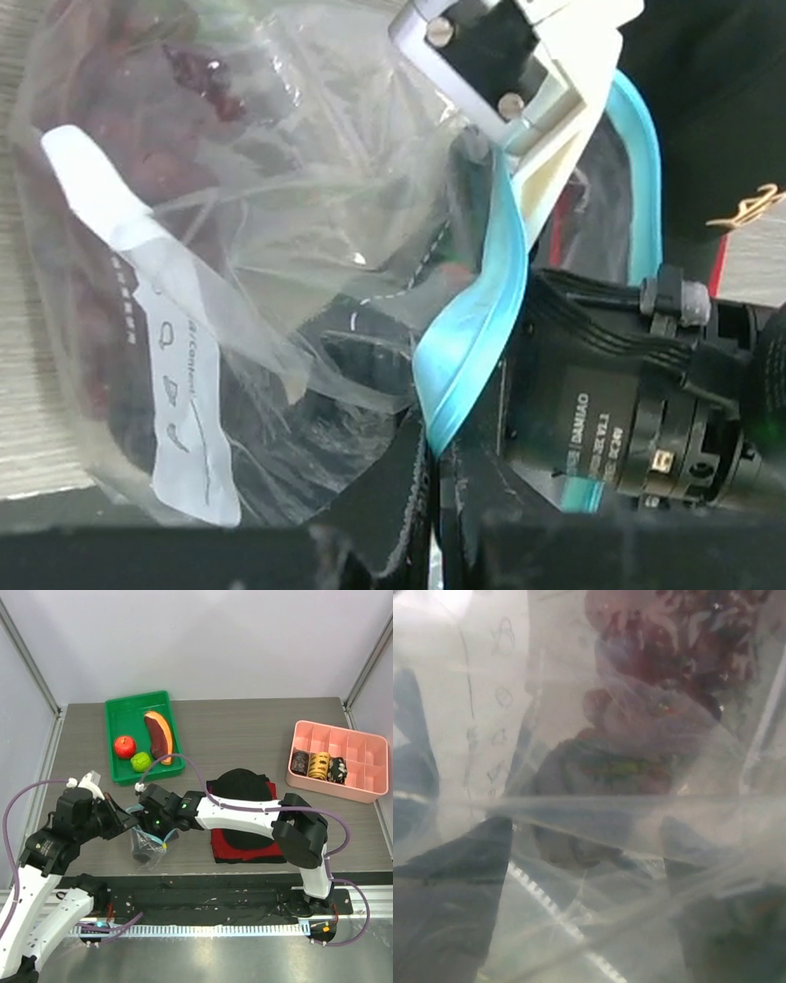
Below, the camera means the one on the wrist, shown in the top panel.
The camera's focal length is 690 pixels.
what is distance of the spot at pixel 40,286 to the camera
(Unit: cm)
28.0 cm
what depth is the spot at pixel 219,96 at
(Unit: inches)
11.4 in
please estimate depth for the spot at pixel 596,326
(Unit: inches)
6.7 in
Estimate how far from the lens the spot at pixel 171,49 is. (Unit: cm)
28.4 cm
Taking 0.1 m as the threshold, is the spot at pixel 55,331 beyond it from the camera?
Yes
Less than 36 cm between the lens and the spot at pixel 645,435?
Yes
